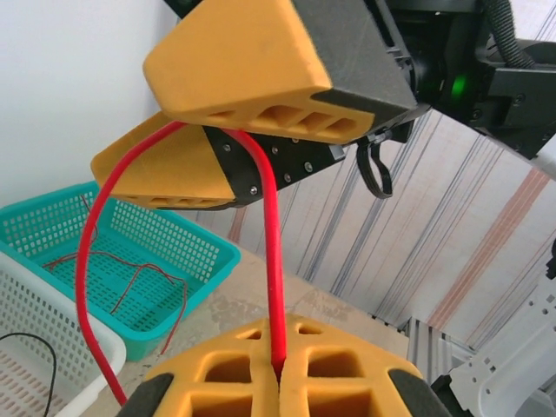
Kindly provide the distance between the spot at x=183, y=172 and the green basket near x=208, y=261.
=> 512 millimeters
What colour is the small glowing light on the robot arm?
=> Green.
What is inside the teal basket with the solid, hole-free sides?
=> The teal basket's sides are actually full of holes, and it has thin red wire in it.
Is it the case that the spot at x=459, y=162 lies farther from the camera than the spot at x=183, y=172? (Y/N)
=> Y
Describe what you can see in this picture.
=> Yellow-orange robot gripper fingers hold a red cable, with a teal basket and a white basket on the left and a striped wall or curtain behind.
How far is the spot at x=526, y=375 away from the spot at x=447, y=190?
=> 373 millimeters
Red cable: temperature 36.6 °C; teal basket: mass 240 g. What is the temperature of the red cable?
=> 36.6 °C
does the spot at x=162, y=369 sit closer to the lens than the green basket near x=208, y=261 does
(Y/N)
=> Y
